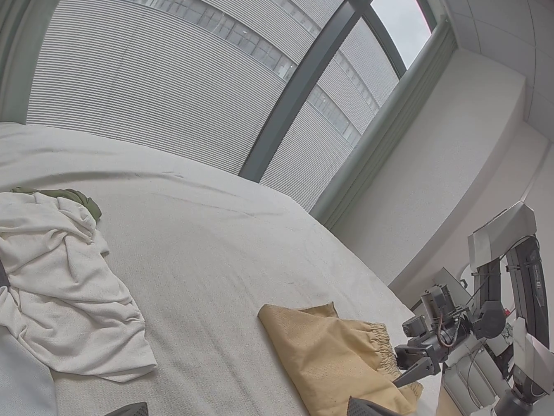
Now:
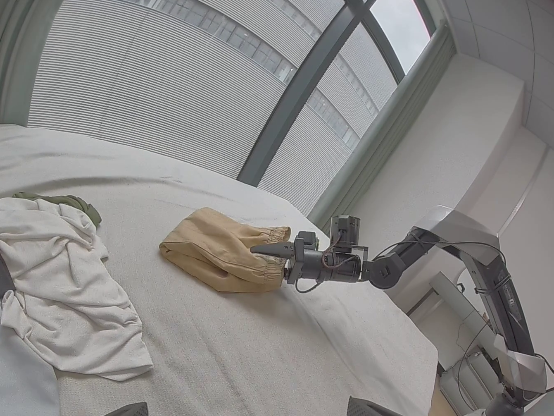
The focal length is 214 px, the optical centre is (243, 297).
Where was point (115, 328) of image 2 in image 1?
[116, 326]
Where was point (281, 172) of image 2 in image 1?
[283, 168]
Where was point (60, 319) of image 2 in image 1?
[56, 316]
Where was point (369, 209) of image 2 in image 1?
[371, 206]
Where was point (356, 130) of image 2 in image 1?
[357, 126]
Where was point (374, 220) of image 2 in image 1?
[376, 217]
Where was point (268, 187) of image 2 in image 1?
[269, 182]
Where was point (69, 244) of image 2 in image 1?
[67, 237]
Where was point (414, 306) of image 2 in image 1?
[417, 303]
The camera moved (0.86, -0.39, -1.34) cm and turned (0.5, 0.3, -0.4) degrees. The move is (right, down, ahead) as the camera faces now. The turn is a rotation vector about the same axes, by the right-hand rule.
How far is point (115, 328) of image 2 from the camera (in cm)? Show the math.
Match in image 1: (116, 326)
Lens distortion: too large to triangulate
Estimated depth ≈ 20.7 cm
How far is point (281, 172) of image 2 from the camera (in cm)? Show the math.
Match in image 1: (283, 168)
Lens distortion: too large to triangulate
Estimated depth ≈ 141.3 cm
